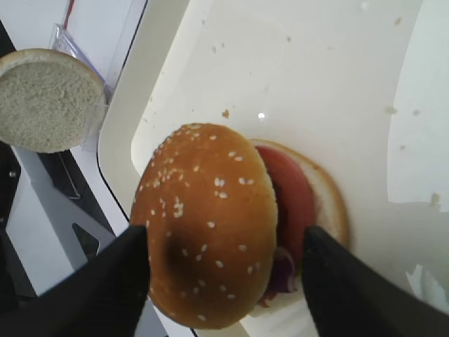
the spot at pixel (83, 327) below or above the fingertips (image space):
below
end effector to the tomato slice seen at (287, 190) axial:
3.6 centimeters
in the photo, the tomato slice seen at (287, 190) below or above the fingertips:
above
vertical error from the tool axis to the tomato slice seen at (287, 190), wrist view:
0.6 centimeters up
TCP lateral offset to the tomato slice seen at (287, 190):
2.7 centimeters to the right
